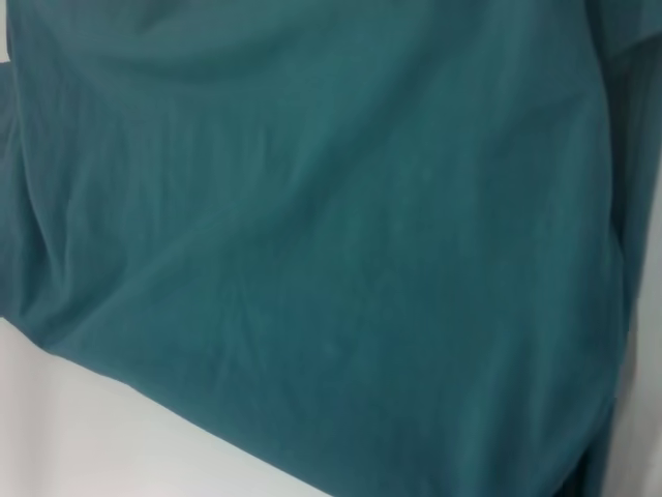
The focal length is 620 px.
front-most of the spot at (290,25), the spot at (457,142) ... spot at (457,142)
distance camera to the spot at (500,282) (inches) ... 8.2
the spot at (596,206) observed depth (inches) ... 7.6
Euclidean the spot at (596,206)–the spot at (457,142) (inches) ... 2.2
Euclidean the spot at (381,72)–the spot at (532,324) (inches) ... 4.5
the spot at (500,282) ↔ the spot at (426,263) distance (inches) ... 1.2
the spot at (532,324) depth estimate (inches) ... 7.9
